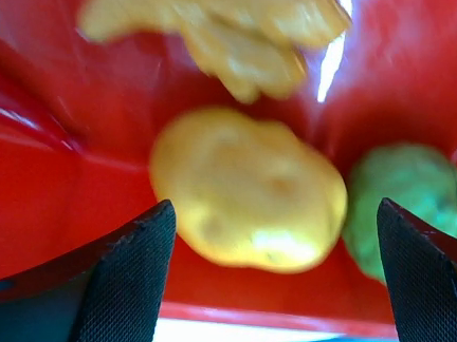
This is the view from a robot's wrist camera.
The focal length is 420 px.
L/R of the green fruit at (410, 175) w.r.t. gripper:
right
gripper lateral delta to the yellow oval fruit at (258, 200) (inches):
left 0.2
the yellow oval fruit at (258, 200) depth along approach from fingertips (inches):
0.3
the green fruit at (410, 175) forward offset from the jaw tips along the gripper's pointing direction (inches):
1.3
